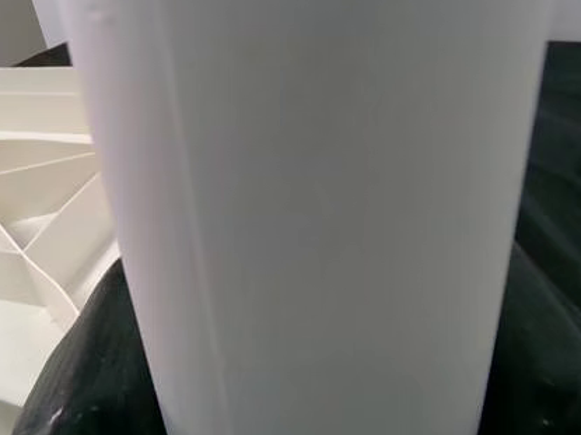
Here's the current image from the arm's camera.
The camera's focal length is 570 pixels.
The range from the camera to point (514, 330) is six centimetres.
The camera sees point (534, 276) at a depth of seven centimetres.
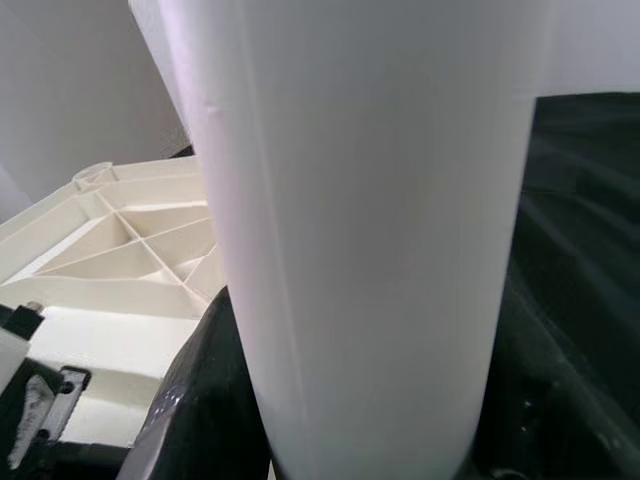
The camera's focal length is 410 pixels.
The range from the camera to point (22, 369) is twelve centimetres.
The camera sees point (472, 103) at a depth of five centimetres.
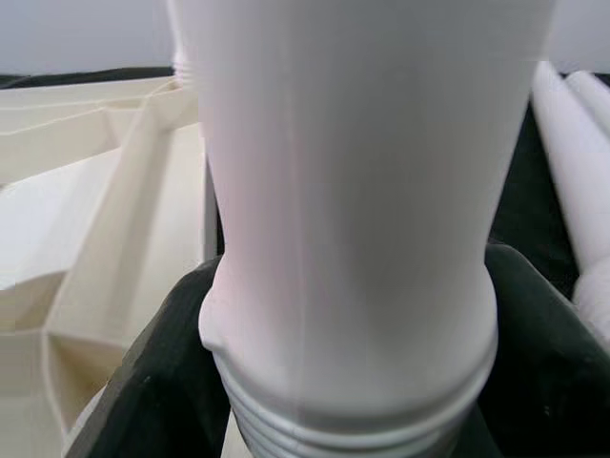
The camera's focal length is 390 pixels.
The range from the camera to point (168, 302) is seven centimetres.
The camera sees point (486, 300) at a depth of six centimetres.
